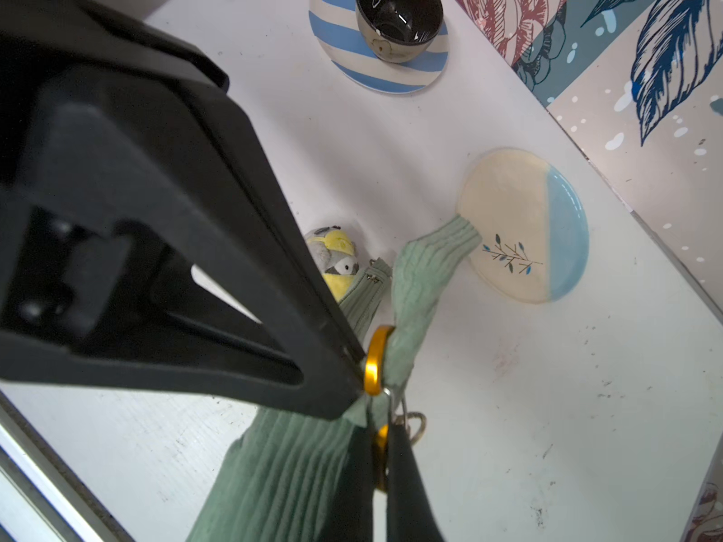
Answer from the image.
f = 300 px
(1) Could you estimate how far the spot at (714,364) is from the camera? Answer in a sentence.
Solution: The spot at (714,364) appears at a camera distance of 45.0cm.
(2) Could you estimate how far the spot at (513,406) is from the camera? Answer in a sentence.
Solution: The spot at (513,406) appears at a camera distance of 37.0cm.
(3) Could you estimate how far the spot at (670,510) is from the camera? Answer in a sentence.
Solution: The spot at (670,510) appears at a camera distance of 38.9cm.
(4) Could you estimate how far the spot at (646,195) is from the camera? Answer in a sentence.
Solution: The spot at (646,195) appears at a camera distance of 47.8cm.
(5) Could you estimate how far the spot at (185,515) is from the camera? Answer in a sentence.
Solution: The spot at (185,515) appears at a camera distance of 28.8cm.
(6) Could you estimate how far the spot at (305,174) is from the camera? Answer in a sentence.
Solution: The spot at (305,174) appears at a camera distance of 36.9cm.
